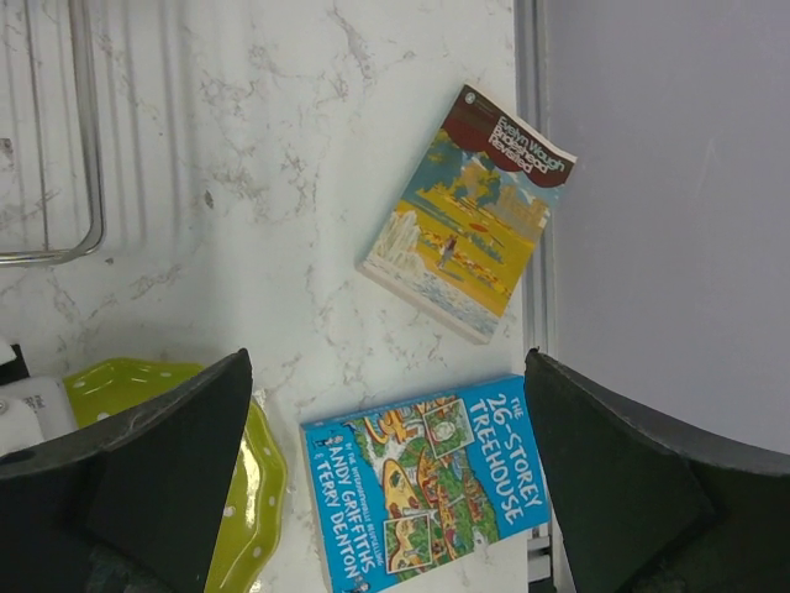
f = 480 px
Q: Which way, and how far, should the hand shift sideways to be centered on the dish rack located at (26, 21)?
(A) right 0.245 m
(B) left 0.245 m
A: (B)
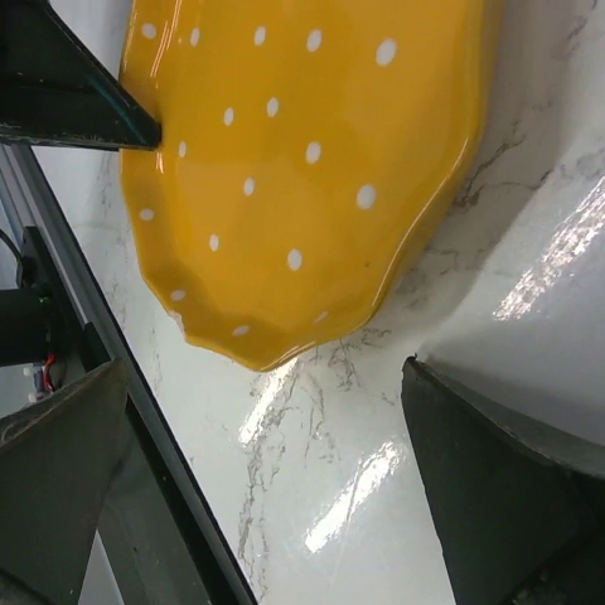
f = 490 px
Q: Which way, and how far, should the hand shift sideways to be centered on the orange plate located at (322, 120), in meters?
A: right 0.019 m
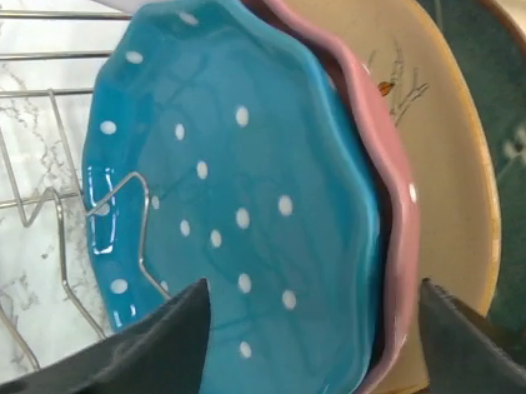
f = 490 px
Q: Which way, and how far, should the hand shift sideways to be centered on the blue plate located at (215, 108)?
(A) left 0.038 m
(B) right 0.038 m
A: (A)
